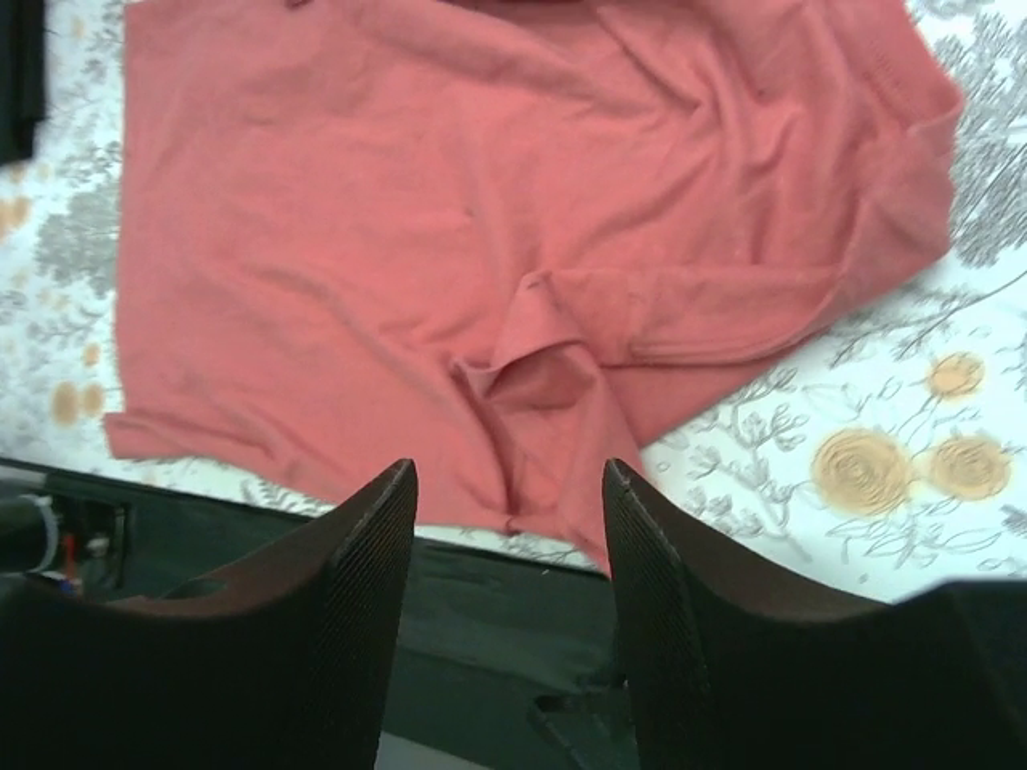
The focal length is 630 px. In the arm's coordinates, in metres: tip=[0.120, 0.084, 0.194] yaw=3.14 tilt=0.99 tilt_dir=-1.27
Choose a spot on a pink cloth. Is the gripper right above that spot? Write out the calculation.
Pink cloth: pixel (483, 241)
Going straight down, the gripper lands at: (668, 447)
Error right in the image ≈ -0.105 m
Error up in the image ≈ 0.119 m
Image right, in the arm's axes = (cos(yaw), sin(yaw)) = (cos(3.14), sin(3.14)) = (-1.000, 0.002)
Image up, in the arm's axes = (-sin(yaw), cos(yaw)) = (-0.002, -1.000)
Move = error right * image right + error up * image up = -0.105 * (-1.000, 0.002) + 0.119 * (-0.002, -1.000) = (0.105, -0.119) m
Goal = tip + move = (0.120, 0.084) + (0.105, -0.119) = (0.225, -0.035) m
Length of the move = sqrt(0.105^2 + (-0.119)^2) = 0.159 m
Lined up (within 0.02 m)? 0.159 >= 0.02, so no
